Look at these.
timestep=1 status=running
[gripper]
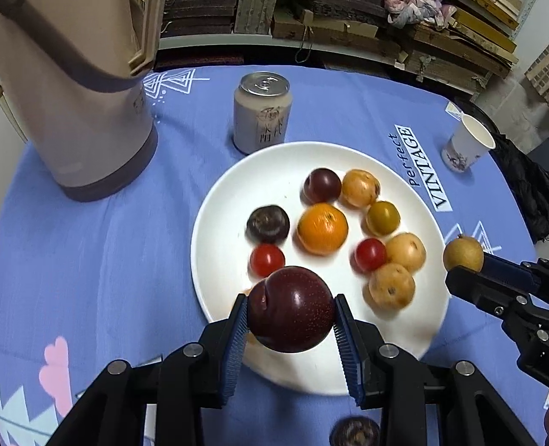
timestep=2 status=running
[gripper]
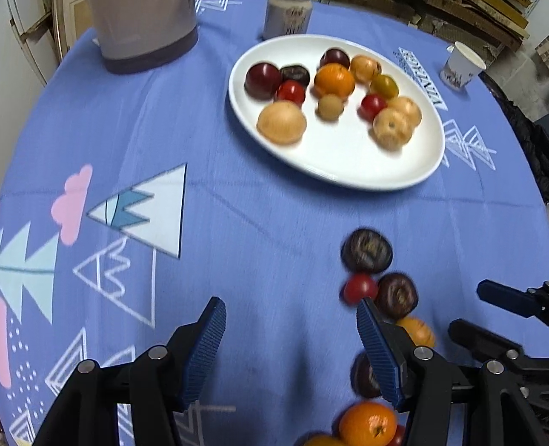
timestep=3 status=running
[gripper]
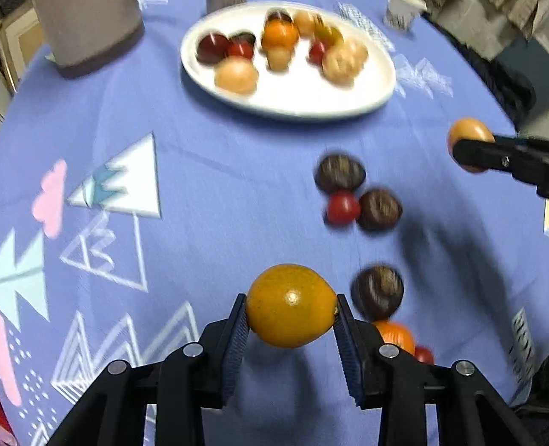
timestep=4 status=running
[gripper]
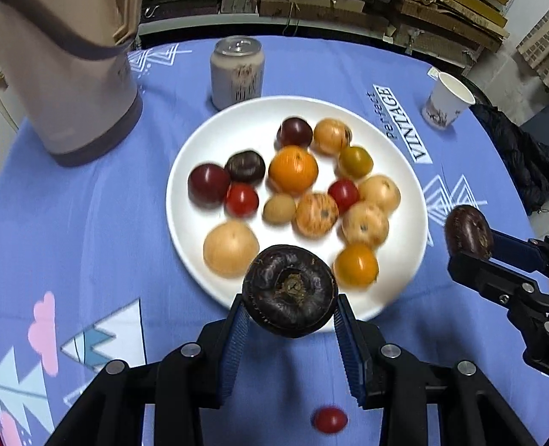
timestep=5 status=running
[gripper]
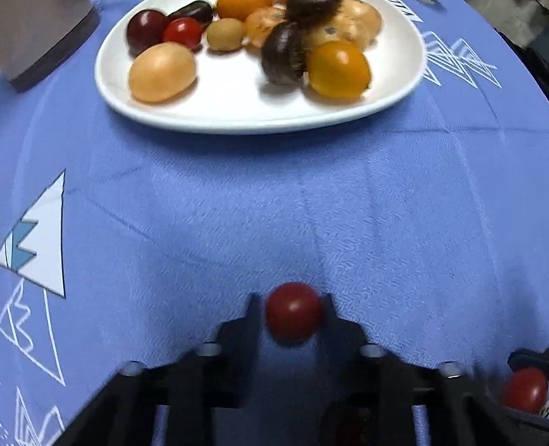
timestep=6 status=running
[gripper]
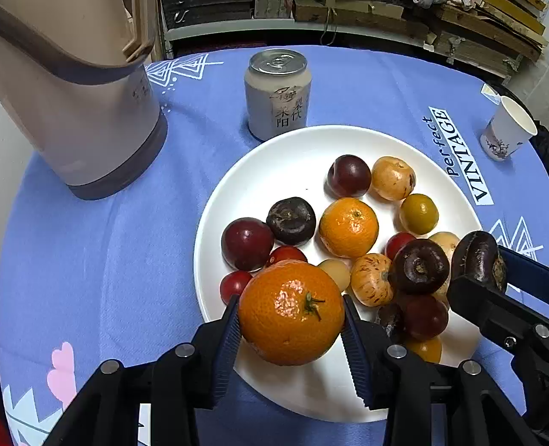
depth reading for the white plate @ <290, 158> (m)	0.240
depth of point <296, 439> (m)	0.152
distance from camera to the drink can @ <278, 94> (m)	0.214
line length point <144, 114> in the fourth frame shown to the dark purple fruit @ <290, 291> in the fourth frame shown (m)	0.327
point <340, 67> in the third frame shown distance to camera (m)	0.247
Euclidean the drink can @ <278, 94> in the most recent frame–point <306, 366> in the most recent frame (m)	0.226
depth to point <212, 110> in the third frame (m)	0.247
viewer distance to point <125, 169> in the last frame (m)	0.245
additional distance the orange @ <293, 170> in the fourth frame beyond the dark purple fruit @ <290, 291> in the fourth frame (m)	0.125
